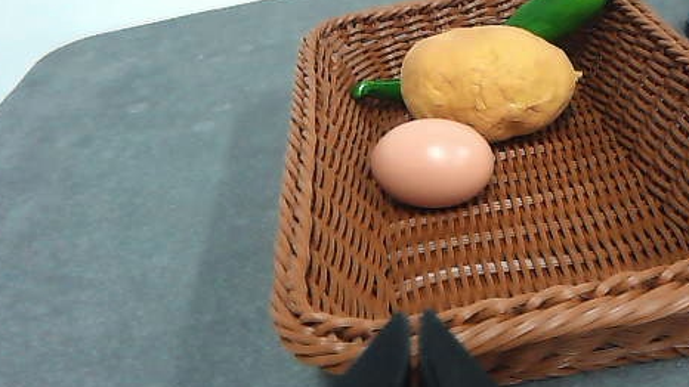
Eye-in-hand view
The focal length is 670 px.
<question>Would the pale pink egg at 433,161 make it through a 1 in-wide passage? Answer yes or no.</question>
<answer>no</answer>
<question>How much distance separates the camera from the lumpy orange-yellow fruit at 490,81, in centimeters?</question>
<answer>33.9 cm</answer>
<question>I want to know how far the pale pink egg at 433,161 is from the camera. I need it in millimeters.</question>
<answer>311 mm</answer>
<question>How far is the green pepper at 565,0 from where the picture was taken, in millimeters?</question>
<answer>386 mm</answer>
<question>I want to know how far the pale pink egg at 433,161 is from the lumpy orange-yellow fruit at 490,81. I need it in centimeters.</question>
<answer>5.7 cm</answer>
